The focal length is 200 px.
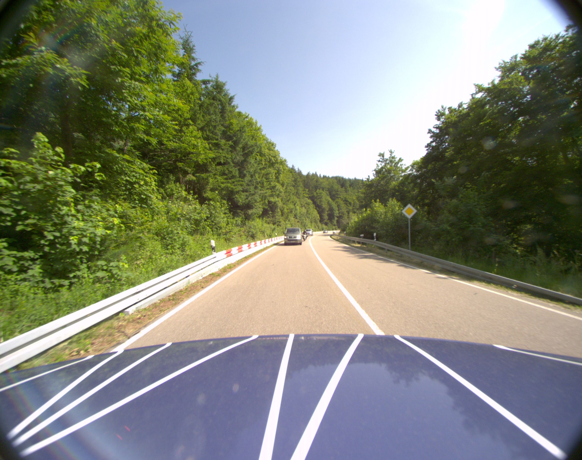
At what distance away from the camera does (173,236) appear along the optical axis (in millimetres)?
8929

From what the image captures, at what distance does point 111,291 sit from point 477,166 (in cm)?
2180

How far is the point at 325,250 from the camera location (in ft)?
52.5

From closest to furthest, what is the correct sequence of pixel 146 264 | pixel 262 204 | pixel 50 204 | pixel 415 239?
pixel 50 204 < pixel 146 264 < pixel 415 239 < pixel 262 204

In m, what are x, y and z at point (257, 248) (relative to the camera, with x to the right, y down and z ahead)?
(-2.70, 1.29, 15.93)

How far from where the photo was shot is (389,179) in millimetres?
53355

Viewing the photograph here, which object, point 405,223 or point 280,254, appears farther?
point 405,223

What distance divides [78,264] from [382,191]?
62.7 m

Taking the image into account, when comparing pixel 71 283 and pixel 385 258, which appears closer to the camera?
pixel 71 283

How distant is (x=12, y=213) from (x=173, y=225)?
23.8 ft

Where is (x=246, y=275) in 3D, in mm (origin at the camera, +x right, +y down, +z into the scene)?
(-1743, 1665, 7808)

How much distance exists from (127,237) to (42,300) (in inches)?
103

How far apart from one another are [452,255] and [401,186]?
41487 mm

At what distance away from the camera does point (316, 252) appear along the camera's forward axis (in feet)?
48.6

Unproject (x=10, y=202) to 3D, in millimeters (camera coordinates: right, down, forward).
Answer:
(-6354, -673, 4615)

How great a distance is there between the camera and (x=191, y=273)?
629cm

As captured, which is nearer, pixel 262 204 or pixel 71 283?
pixel 71 283

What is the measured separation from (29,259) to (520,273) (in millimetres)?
13738

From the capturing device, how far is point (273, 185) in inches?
1247

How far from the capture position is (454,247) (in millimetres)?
11408

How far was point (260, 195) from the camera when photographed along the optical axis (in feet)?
87.1

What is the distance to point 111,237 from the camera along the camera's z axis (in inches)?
215

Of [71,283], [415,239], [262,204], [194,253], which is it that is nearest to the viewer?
[71,283]
